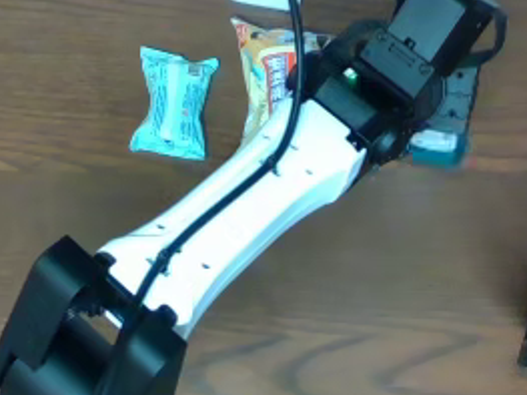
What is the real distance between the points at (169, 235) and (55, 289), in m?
0.067
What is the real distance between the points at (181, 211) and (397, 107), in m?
0.157
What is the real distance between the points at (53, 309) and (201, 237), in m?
0.086
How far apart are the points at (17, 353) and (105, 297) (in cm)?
5.7
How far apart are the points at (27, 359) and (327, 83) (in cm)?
24.2
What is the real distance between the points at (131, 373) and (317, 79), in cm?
22.0
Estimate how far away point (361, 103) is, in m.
0.559
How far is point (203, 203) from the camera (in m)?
0.504
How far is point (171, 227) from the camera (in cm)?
49.3
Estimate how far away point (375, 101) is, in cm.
56.2
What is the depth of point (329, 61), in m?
0.573
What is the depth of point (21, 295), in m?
0.478
